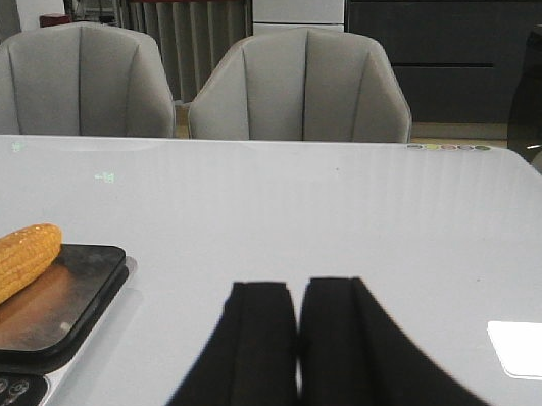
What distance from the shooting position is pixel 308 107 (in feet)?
3.83

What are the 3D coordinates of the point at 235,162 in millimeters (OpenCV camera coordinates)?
(-56, -64, 793)

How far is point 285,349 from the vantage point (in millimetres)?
90

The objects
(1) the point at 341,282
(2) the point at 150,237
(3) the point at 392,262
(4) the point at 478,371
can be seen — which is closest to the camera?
(1) the point at 341,282

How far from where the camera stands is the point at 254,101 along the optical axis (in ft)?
3.79

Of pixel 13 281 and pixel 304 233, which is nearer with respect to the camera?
pixel 13 281

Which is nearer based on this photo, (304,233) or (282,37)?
(304,233)

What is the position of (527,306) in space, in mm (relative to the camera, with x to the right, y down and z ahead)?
(230, 93, 452)

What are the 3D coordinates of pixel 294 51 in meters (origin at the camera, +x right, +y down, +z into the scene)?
(0.055, -0.354, 1.159)

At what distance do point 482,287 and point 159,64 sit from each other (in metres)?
0.90

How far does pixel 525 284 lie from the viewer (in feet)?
1.59

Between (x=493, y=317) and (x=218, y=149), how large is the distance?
539mm

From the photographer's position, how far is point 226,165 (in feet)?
2.57

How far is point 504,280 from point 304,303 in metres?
0.45

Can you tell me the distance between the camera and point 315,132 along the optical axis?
117.1 centimetres

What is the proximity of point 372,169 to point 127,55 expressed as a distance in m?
0.69

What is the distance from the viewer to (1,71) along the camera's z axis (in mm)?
1153

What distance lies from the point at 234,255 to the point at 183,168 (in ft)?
0.91

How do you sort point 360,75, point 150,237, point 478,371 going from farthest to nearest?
point 360,75 > point 150,237 > point 478,371

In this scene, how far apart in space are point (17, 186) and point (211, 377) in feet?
2.35

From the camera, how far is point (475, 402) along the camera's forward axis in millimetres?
71

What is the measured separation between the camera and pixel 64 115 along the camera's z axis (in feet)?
3.98

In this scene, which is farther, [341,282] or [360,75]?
[360,75]
